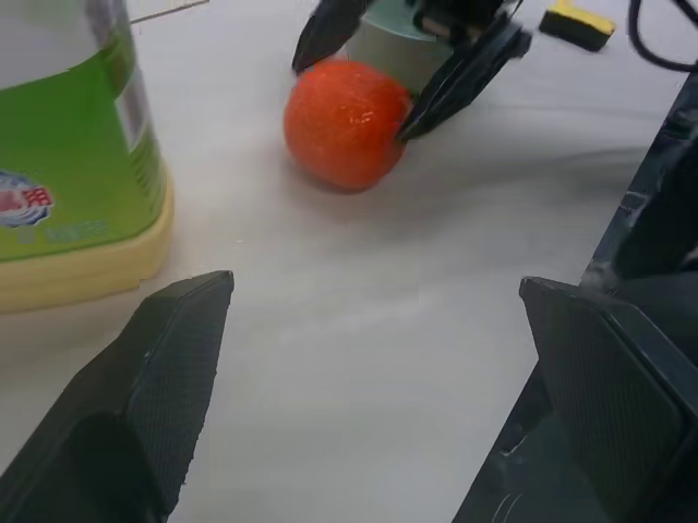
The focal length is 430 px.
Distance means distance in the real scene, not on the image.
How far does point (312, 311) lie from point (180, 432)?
0.445 ft

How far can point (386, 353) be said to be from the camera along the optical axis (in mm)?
196

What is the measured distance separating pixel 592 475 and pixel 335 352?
5.19 inches

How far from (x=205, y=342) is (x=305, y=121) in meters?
0.168

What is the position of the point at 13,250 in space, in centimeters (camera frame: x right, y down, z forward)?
(-12.0, -0.5, 15.2)

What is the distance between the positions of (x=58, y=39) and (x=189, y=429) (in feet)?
0.335

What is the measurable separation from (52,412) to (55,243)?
0.402 ft

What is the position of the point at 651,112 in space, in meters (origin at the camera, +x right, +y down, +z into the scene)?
(0.256, -0.128, 0.359)

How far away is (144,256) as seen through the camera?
0.581 ft

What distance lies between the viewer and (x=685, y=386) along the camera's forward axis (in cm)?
5.9

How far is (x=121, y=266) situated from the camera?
175 millimetres

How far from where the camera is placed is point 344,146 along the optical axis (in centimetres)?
22.1

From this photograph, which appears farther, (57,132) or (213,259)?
(213,259)

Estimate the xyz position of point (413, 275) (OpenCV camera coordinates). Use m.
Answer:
(0.034, 0.006, 0.224)

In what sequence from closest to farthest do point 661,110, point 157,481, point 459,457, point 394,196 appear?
point 157,481, point 459,457, point 394,196, point 661,110

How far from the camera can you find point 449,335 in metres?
0.205

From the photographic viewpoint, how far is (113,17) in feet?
0.391

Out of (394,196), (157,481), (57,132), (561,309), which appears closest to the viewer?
(157,481)

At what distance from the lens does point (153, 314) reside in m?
0.072

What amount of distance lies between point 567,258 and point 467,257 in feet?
0.203

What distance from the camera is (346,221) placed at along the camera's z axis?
241mm

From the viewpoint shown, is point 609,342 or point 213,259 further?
point 213,259
